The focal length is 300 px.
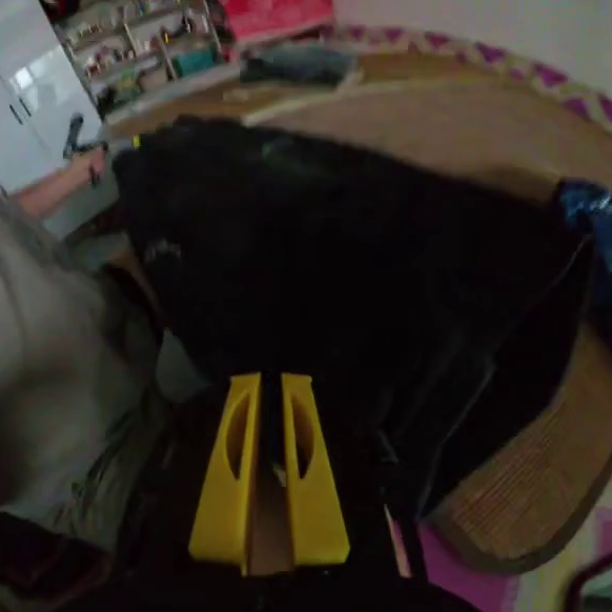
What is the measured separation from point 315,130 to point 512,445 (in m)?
0.736

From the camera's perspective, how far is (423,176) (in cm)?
46.9

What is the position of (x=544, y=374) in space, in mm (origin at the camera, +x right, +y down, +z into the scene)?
(257, 56, 259)

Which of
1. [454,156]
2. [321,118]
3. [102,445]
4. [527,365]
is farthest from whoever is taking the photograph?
[321,118]

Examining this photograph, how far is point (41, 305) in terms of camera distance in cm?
32.0

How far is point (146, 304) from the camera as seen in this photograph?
733 millimetres

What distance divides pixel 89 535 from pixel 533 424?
2.195 feet

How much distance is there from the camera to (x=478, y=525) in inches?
7.04

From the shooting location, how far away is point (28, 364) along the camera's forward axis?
28.3 centimetres

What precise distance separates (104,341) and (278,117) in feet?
2.454

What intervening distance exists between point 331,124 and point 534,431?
0.757m

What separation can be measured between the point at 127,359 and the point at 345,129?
2.253 ft

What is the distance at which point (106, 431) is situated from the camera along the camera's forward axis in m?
0.370

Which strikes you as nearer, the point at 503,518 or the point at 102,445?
the point at 503,518

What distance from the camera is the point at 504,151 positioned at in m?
0.588

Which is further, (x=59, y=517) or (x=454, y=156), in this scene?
(x=454, y=156)

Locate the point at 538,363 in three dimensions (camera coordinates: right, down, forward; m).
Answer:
(0.255, 0.046, 0.267)

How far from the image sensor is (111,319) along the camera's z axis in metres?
0.465

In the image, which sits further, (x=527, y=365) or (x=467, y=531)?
(x=527, y=365)

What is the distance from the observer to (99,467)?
13.55 inches

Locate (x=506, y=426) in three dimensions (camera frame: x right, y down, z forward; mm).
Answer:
(194, 101, 233)

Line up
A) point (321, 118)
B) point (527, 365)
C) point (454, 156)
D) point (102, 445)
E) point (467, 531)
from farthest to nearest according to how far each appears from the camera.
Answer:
point (321, 118) → point (454, 156) → point (102, 445) → point (527, 365) → point (467, 531)

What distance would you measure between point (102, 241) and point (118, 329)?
94.48 inches
